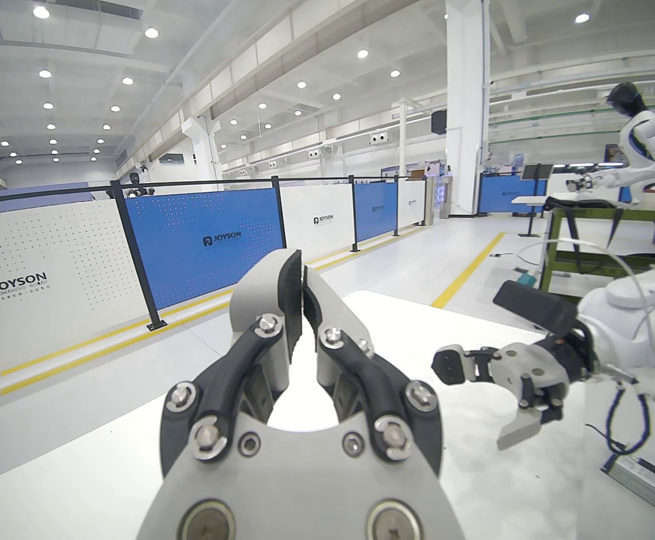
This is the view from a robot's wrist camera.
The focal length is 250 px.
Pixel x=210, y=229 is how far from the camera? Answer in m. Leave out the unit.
2.22
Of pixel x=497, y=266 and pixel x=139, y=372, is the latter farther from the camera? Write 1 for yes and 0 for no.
0
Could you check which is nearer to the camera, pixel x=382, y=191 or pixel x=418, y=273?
pixel x=418, y=273
